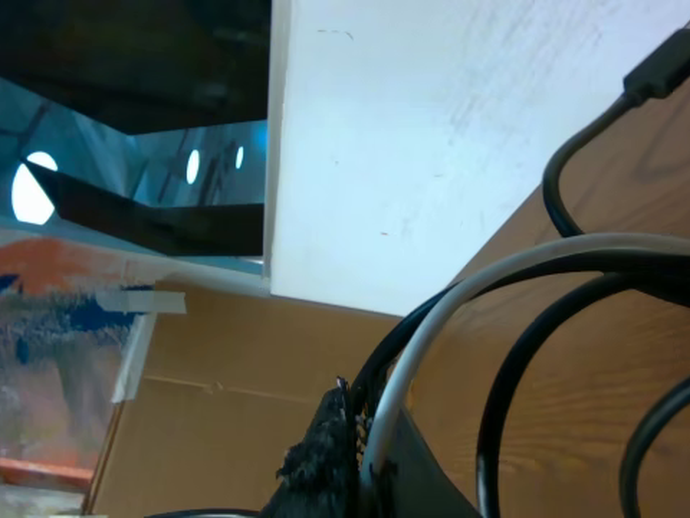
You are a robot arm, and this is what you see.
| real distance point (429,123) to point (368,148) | 89 millimeters. |
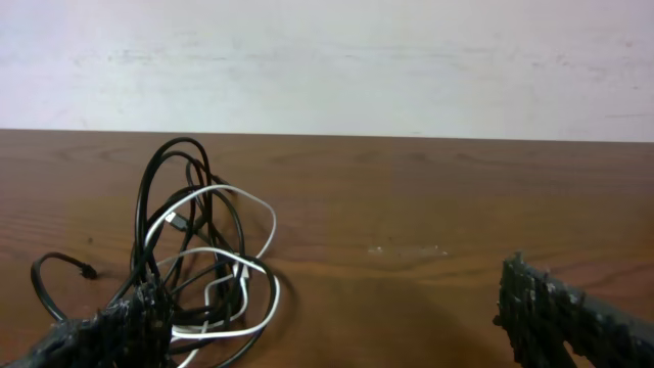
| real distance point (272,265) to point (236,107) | 374 millimeters. |
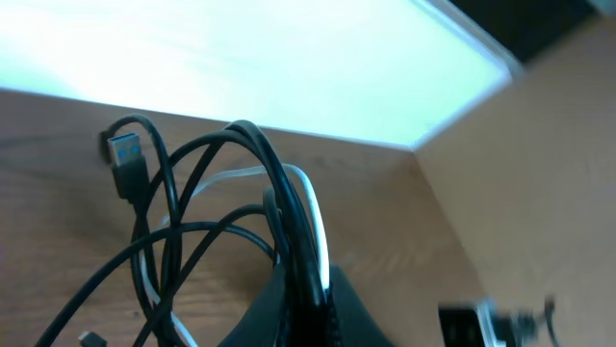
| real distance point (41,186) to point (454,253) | 895 millimeters. |
